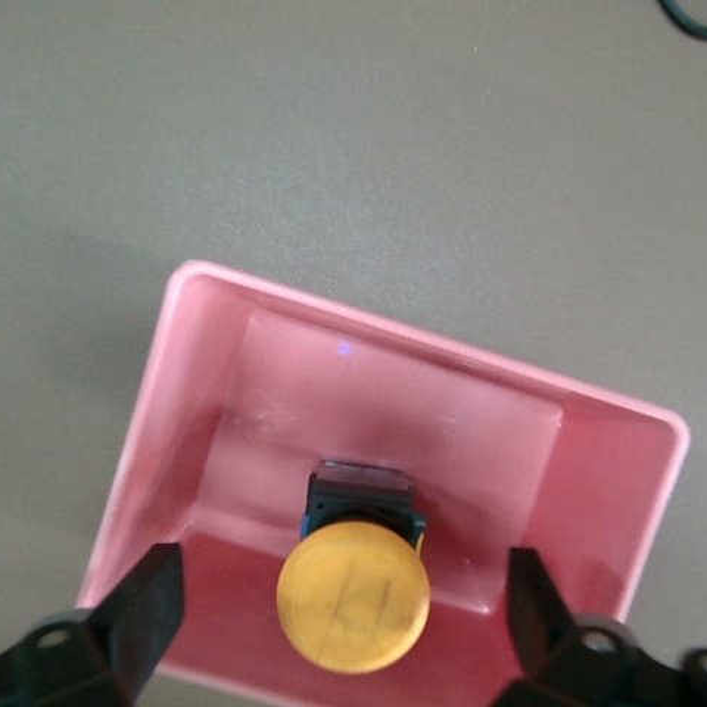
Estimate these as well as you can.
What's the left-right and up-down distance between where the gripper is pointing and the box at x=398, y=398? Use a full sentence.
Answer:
To aim the arm at the box at x=398, y=398, jog it 0.02 metres right and 0.04 metres up.
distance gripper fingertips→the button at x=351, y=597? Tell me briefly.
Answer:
Distance from the fingertips to the button at x=351, y=597: 0.02 metres.
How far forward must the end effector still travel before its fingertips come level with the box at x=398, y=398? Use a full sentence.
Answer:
The forward offset of the box at x=398, y=398 from the gripper's fingertips along the approach axis is 0.07 metres.
